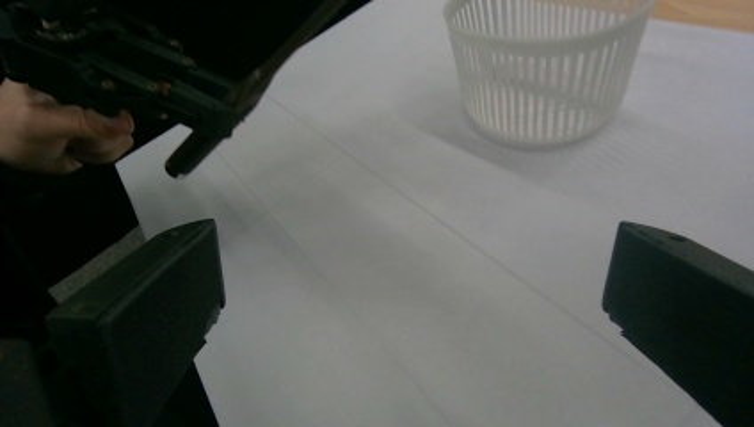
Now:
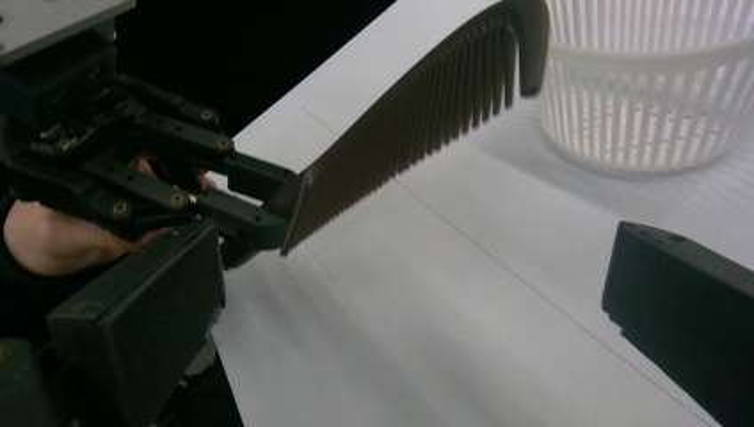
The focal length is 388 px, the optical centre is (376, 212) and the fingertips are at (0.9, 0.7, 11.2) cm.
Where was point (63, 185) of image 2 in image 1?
[64, 61]
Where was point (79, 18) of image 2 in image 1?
out of view
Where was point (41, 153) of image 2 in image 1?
[45, 38]
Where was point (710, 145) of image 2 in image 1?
[584, 122]
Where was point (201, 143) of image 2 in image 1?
[169, 58]
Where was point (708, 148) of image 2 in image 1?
[583, 125]
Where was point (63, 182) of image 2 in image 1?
[64, 59]
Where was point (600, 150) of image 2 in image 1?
[506, 124]
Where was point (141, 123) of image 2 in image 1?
[121, 38]
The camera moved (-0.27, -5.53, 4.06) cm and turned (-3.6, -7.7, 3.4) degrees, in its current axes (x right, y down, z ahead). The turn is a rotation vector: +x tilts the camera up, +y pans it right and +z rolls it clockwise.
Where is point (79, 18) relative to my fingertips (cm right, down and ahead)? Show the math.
In image 1: out of view, so can't triangulate
Depth by eye ~ 15.2 cm
Right of the camera ~ -11.8 cm
Down from the camera ~ -7.7 cm
From the fingertips = (right, down, depth) - fingertips = (-11.8, -7.7, 15.2) - (0.9, 0.7, 11.2) = (-12.7, -8.4, 4.0) cm
Is that point where the fingertips would close? no
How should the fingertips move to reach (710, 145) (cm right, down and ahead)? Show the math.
In image 1: (584, 122)
Lens distortion: small
Corrected for the turn = (584, 122) rotated by (3.6, 7.7, -3.4) degrees = (654, 71)
Disparity in y = 71 - 145 = -74 px
Pixels from centre = 71 - 212 = -141 px
Depth = (focal length * move down - pixels from centre * move ahead) / disparity = (388 * (-5.53) - (-141) * 4.06) / (-74) = (-2145.64 - (-572.46)) / (-74) = -1573.18 / (-74) = 21.3 cm
Right of the camera ~ 18.5 cm
Down from the camera ~ -3.8 cm
From the fingertips = (right, down, depth) - fingertips = (18.5, -3.8, 21.3) - (0.9, 0.7, 11.2) = (17.6, -4.5, 10.1) cm
Is that point where the fingertips would close? no
